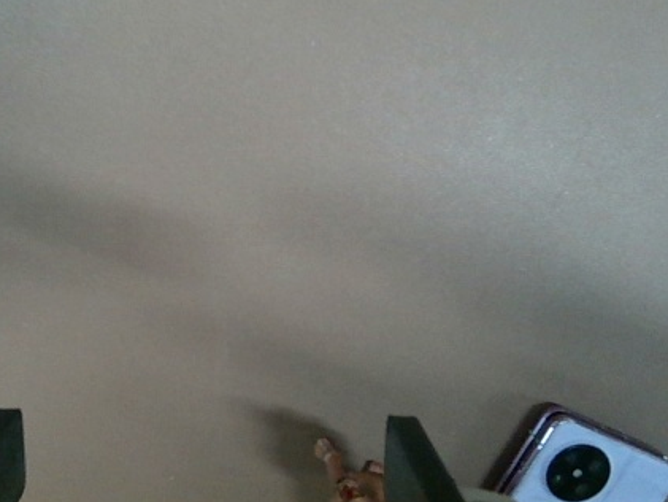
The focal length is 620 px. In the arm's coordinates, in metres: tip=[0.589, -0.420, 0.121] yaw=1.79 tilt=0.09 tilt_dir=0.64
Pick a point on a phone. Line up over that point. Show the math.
Phone: pixel (579, 475)
Spot straight below the gripper: (212, 313)
Offset right in the picture ≈ 0.175 m
Offset up in the picture ≈ -0.085 m
Picture right, in the arm's axes = (cos(yaw), sin(yaw)) = (cos(1.79), sin(1.79)) = (-0.217, 0.976)
Picture up, in the arm's axes = (-sin(yaw), cos(yaw)) = (-0.976, -0.217)
Move = offset right × picture right + offset up × picture up = 0.175 × (-0.217, 0.976) + (-0.085) × (-0.976, -0.217) = (0.045, 0.189) m
New position = tip + move = (0.589, -0.420) + (0.045, 0.189) = (0.634, -0.231) m
Length of the move = √(0.045² + 0.189²) = 0.194 m
Lined up before the move (within 0.02 m)? 0.194 ≥ 0.02, so no
